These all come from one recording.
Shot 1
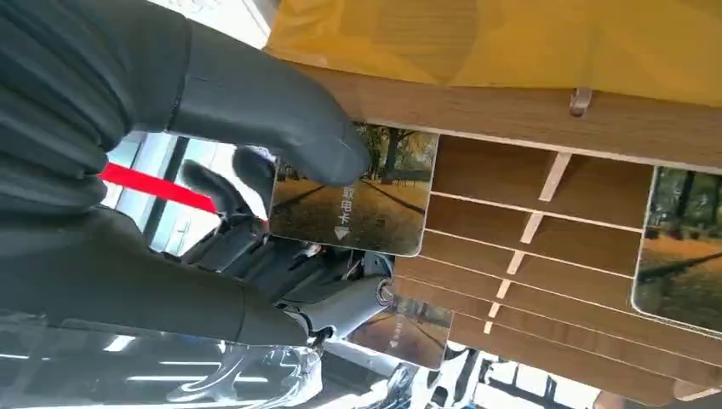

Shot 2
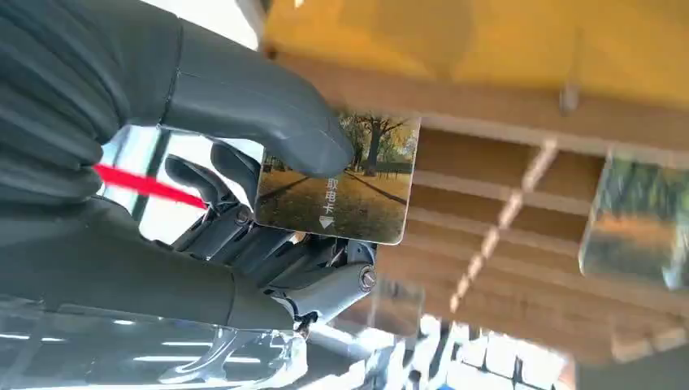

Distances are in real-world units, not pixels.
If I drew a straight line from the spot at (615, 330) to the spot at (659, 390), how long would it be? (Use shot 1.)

Close to 2.4 in.

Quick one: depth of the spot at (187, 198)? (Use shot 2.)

Maybe 43.2 in.

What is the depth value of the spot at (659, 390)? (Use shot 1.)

Around 8.4 in.

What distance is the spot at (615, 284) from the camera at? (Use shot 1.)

The spot at (615, 284) sits about 7.0 in away.

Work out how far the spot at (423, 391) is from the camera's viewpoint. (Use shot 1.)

It's roughly 74.0 in from the lens.

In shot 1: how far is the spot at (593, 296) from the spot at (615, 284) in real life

Roughly 0.5 in in a straight line.

